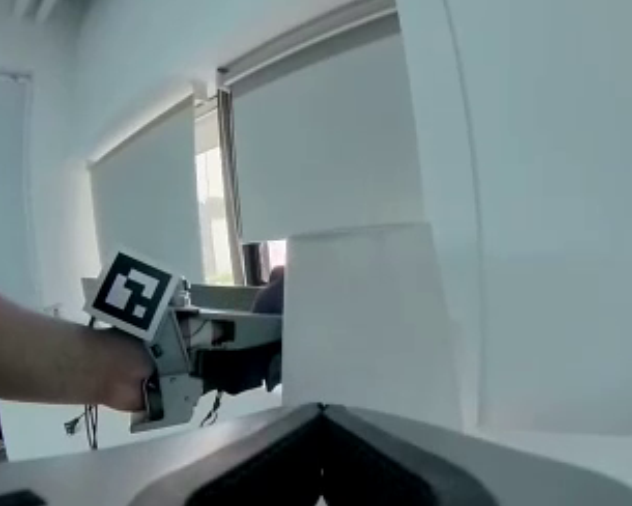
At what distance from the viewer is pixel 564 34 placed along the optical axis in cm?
38.7

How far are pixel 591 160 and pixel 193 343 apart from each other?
625 millimetres

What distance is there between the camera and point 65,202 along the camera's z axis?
1.762m

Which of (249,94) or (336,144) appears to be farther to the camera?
(249,94)

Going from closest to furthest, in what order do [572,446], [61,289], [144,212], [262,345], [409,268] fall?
[409,268] < [262,345] < [572,446] < [144,212] < [61,289]

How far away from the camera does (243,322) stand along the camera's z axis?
283mm

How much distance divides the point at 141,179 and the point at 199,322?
1.447 metres

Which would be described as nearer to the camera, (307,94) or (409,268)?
(409,268)

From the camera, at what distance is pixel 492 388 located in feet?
1.762

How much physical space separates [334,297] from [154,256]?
1453mm

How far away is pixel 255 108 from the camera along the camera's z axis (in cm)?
101.6

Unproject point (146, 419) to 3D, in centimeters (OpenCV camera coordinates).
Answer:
(-15.8, 15.3, 25.1)

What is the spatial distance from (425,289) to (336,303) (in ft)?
0.208

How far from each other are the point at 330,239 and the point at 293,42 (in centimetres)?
93.2

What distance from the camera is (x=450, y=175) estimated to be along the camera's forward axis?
0.536 m

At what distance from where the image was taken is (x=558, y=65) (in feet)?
1.329

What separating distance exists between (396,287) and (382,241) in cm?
3.3

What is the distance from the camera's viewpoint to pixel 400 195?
775 millimetres

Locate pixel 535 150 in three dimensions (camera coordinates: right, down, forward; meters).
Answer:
(0.372, -0.178, 0.452)

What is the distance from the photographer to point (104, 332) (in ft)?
0.795

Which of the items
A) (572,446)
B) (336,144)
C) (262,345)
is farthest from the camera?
(336,144)

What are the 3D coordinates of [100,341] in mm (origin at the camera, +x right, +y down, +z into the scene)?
(-186, 75, 237)
